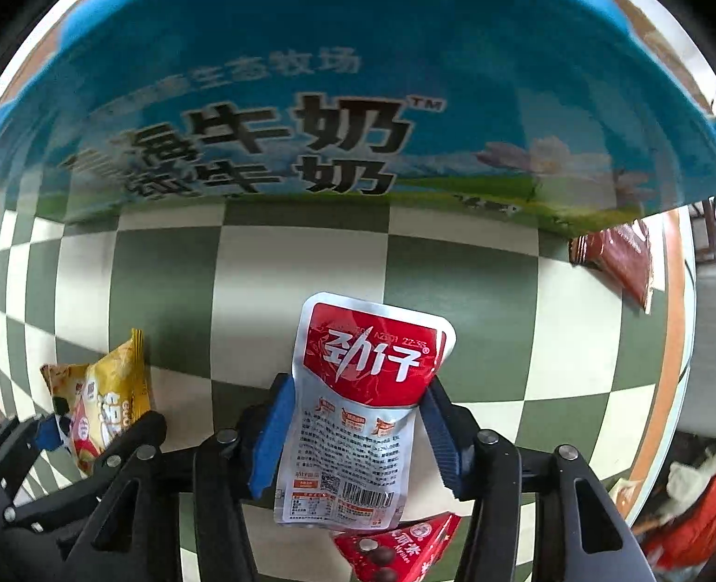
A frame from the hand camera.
**please estimate depth for pixel [247, 392]
In centimeters, please. Format: JSON**
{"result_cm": 9.9}

**Find a red-and-silver pouch and give the pixel. Format: JSON**
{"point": [358, 405]}

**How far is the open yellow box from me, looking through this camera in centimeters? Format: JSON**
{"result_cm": null}

